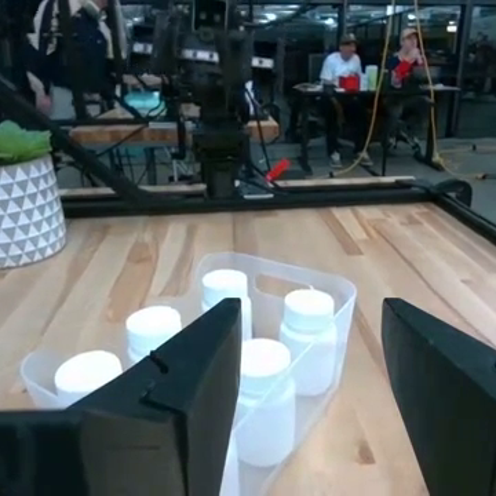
(1) What distance along the pointing axis separates the jaws from the bottle @ (316, 357)?
Solution: 15 cm
(2) Distance of the round white cap @ (310, 307) from the gripper fingertips?
Solution: 21 cm
(3) In the gripper's frame of reference, is the bottle @ (316, 357) up or down from the jaws' axis, and how much?
Solution: 11 cm down
